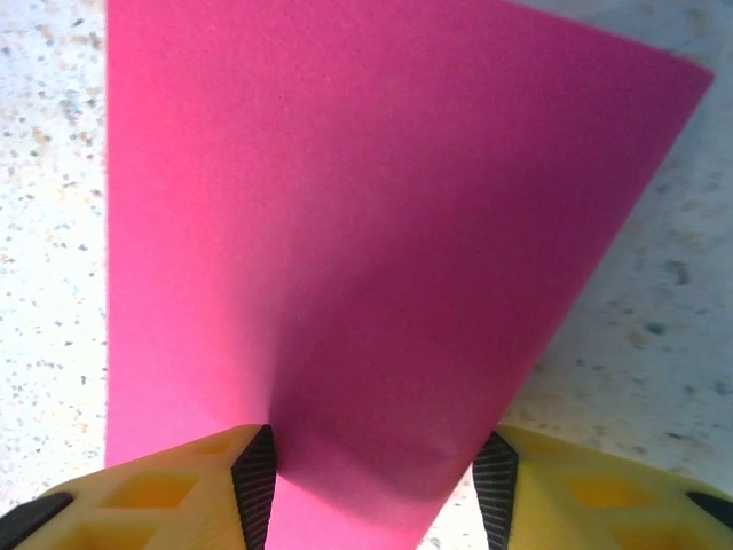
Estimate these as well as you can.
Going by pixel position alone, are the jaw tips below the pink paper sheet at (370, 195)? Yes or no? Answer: Yes
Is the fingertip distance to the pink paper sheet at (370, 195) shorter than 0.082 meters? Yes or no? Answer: Yes
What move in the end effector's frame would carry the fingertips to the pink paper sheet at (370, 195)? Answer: Left by 0.001 meters, then up by 0.050 meters, then forward by 0.012 meters
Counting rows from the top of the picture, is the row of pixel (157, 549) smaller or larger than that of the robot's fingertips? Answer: Larger
